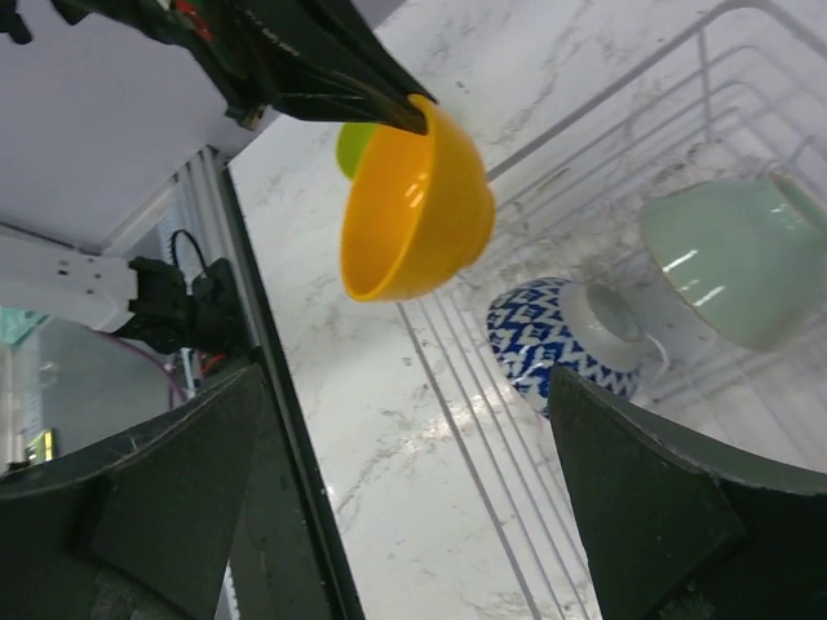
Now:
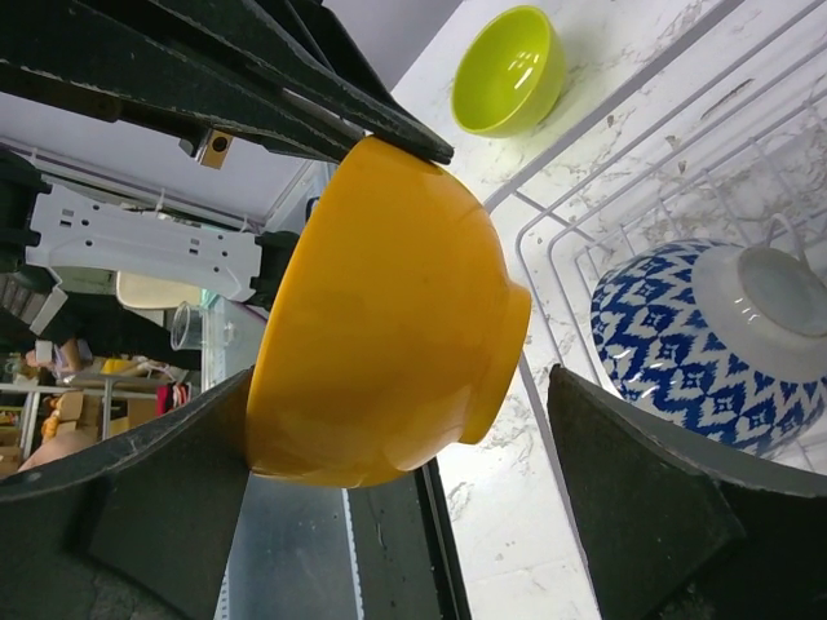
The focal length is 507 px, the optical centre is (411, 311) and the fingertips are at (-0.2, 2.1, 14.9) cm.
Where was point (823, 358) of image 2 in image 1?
[635, 355]
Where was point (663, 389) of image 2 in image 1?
[545, 381]
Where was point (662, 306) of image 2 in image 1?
[542, 323]
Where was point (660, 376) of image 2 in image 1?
[543, 372]
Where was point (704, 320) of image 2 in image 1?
[570, 332]
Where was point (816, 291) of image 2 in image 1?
[627, 311]
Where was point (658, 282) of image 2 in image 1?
[537, 306]
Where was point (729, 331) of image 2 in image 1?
[585, 339]
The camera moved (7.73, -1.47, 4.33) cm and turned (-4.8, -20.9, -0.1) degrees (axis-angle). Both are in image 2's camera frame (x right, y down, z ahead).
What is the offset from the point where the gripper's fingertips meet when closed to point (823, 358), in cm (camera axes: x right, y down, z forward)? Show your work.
In image 1: (635, 355)
Lens distortion: small
With the camera's turn undone = (635, 355) rotated by (4.8, 20.9, 0.1) degrees = (911, 319)
Shift in x = 911 - 823 = 88 px
Pixels from centre = 911 - 411 = 500 px
Depth = (focal length * move right - pixels from centre * move ahead) / shift = (507 * 7.73 - 500 * 4.33) / 88 = (3919.11 - 2165) / 88 = 1754.11 / 88 = 19.9 cm
Right of the camera: about 16.4 cm
Down from the camera: about 1.9 cm
From the fingertips = (right, down, depth) - fingertips = (16.4, 1.9, 19.9) - (-0.2, 2.1, 14.9) = (16.6, -0.2, 5.0) cm
If I closed now, would that point be between the fingertips? no
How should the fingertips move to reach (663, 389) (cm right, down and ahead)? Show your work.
In image 1: (545, 381)
Lens distortion: small
With the camera's turn undone = (545, 381) rotated by (4.8, 20.9, 0.1) degrees = (773, 347)
Shift in x = 773 - 663 = 110 px
Pixels from centre = 773 - 411 = 362 px
Depth = (focal length * move right - pixels from centre * move ahead) / shift = (507 * 7.73 - 362 * 4.33) / 110 = (3919.11 - 1567.46) / 110 = 2351.65 / 110 = 21.4 cm
Right of the camera: about 10.8 cm
Down from the camera: about 3.3 cm
From the fingertips = (right, down, depth) - fingertips = (10.8, 3.3, 21.4) - (-0.2, 2.1, 14.9) = (11.0, 1.2, 6.5) cm
If I closed now, would that point be between the fingertips? no
